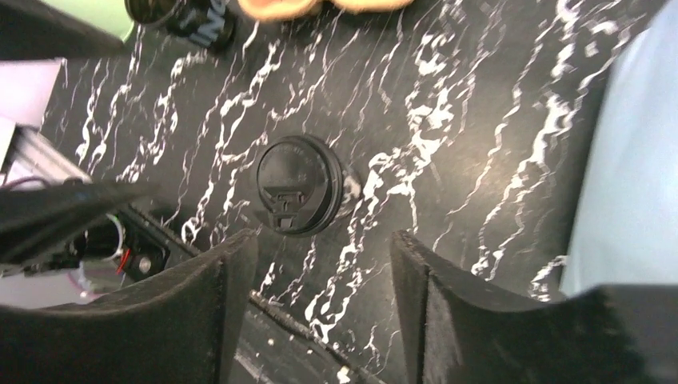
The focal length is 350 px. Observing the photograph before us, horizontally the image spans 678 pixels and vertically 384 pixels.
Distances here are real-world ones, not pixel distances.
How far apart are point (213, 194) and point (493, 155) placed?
33.5cm

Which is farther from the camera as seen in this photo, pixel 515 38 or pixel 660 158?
pixel 515 38

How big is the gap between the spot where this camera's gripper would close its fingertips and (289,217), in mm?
142

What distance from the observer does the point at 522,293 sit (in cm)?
31.8

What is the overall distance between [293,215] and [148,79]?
0.371 metres

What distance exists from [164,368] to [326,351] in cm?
35.2

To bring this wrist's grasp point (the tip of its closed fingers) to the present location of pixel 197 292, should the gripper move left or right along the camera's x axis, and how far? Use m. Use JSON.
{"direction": "left", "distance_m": 0.027}

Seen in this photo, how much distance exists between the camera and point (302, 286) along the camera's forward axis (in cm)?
39.9

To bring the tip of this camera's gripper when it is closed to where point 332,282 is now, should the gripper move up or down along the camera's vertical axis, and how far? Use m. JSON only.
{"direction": "down", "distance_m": 0.079}

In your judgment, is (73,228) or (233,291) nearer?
(233,291)

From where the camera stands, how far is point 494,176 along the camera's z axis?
0.331 m

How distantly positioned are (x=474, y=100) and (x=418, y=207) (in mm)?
119

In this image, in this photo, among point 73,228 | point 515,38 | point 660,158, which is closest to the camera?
point 660,158

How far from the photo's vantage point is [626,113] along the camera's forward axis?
0.719ft

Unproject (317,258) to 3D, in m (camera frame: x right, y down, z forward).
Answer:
(-0.026, 0.072, 0.394)

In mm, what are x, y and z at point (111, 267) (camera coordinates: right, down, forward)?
(-339, 107, 510)

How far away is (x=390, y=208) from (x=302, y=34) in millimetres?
232

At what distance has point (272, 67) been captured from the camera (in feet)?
1.393

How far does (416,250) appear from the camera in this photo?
0.378 ft

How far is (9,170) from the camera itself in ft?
2.014

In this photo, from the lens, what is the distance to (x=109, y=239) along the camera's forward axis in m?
0.469

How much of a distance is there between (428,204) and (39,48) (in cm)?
31.7

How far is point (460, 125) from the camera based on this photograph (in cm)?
34.3

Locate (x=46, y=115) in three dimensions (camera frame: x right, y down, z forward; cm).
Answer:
(-49.9, -13.6, 58.3)

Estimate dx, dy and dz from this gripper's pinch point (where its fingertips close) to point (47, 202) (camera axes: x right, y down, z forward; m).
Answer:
(-0.123, -0.014, 0.004)

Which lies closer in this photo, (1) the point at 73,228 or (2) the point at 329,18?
(1) the point at 73,228

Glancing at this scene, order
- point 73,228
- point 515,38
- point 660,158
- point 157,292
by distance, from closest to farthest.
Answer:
point 157,292
point 660,158
point 73,228
point 515,38
